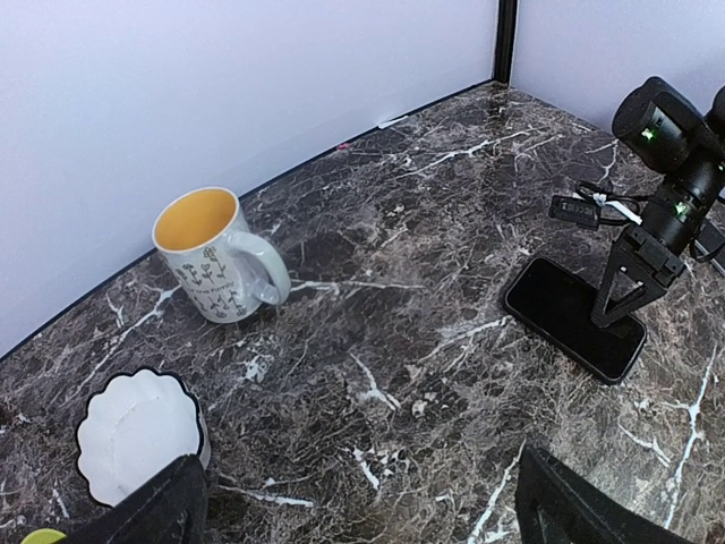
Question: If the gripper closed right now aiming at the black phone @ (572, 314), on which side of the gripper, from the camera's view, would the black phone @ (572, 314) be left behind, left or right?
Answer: right

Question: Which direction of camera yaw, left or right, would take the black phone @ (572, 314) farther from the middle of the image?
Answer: left

